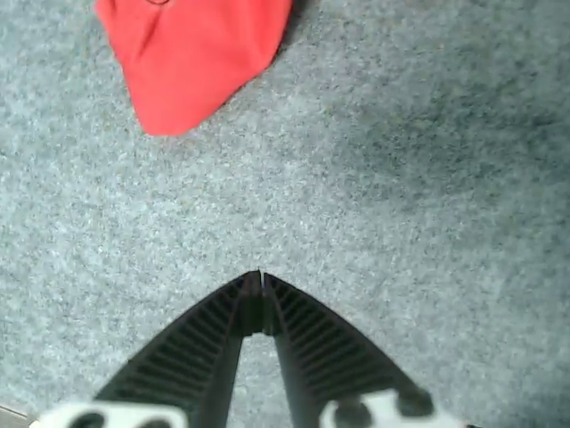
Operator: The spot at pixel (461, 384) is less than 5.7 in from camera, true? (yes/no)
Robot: No.
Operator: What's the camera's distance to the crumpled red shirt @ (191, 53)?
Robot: 6.9 in.
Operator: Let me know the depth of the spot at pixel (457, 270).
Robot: 7.7 in.
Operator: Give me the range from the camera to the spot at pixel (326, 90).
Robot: 7.3 in.
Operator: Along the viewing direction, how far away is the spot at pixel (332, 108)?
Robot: 7.4 in.
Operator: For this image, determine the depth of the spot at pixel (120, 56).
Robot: 7.1 in.
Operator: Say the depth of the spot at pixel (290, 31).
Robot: 7.2 in.
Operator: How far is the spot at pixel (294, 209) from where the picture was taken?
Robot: 7.9 in.
